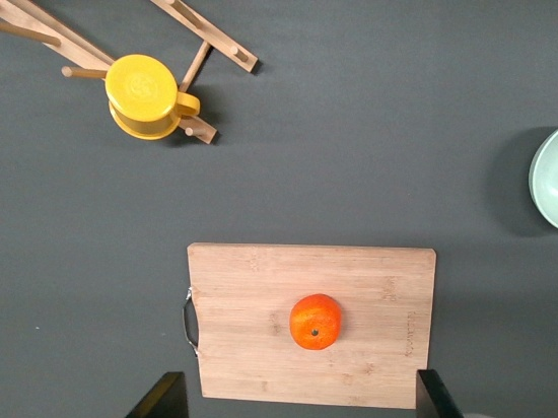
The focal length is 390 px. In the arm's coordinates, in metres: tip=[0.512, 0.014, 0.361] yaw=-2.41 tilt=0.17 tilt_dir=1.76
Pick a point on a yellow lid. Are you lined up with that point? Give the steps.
Yellow lid: at (140, 85)
Spot straight below the gripper: (345, 229)
Error right in the image ≈ -0.199 m
Error up in the image ≈ 0.168 m
Image right, in the arm's axes = (cos(yaw), sin(yaw)) = (cos(-2.41), sin(-2.41)) = (-0.744, -0.668)
Image up, in the arm's axes = (-sin(yaw), cos(yaw)) = (0.668, -0.744)
Move = error right · image right + error up · image up = -0.199 · (-0.744, -0.668) + 0.168 · (0.668, -0.744) = (0.260, 0.008) m
New position = tip + move = (0.512, 0.014) + (0.260, 0.008) = (0.772, 0.022) m
Length of the move = √(0.260² + 0.008²) = 0.260 m
Lined up (within 0.02 m)? 0.260 ≥ 0.02, so no
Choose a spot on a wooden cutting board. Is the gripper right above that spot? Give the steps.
Wooden cutting board: at (247, 286)
Spot straight below the gripper: (345, 229)
Error right in the image ≈ -0.134 m
Error up in the image ≈ -0.077 m
Image right, in the arm's axes = (cos(yaw), sin(yaw)) = (cos(-2.41), sin(-2.41)) = (-0.744, -0.668)
Image up, in the arm's axes = (-sin(yaw), cos(yaw)) = (0.668, -0.744)
Move = error right · image right + error up · image up = -0.134 · (-0.744, -0.668) + (-0.077) · (0.668, -0.744) = (0.048, 0.147) m
New position = tip + move = (0.512, 0.014) + (0.048, 0.147) = (0.560, 0.161) m
Length of the move = √(0.048² + 0.147²) = 0.155 m
Lined up (within 0.02 m)? 0.155 ≥ 0.02, so no
